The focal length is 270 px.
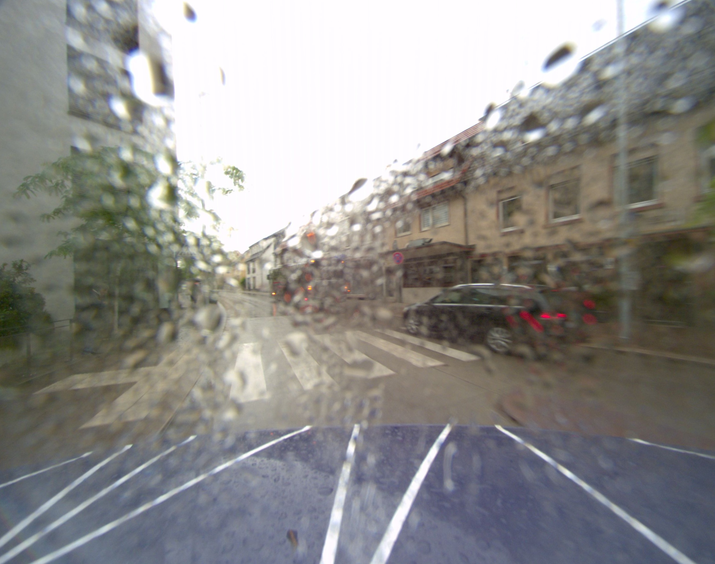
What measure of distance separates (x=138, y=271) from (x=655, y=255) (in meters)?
21.9

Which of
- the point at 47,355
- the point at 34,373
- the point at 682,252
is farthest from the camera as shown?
the point at 682,252

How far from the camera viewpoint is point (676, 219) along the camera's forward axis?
26.5 ft

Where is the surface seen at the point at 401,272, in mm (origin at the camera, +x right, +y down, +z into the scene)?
(2733, -604, 17280)

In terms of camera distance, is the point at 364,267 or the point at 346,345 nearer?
the point at 346,345

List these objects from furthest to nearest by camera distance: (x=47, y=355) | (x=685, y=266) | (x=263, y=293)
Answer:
1. (x=263, y=293)
2. (x=685, y=266)
3. (x=47, y=355)

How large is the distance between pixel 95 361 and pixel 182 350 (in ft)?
5.41

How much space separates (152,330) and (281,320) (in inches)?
189

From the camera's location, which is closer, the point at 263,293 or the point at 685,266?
the point at 685,266

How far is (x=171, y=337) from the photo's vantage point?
884cm

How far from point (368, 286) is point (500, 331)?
49.3 ft

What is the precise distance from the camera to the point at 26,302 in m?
5.95

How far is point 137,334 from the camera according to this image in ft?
30.9

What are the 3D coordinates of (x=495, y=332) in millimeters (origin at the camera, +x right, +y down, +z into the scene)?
(2898, 1052, 5722)

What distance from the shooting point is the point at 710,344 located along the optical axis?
7398mm

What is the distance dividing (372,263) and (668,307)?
1516cm

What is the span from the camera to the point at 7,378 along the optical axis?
203 inches

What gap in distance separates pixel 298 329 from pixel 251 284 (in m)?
47.7

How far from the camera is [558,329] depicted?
477cm

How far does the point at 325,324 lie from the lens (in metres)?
10.8

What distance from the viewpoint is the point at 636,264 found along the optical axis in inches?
359

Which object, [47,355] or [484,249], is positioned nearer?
[47,355]

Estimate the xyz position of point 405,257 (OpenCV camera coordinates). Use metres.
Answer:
(2.77, -1.40, 16.04)
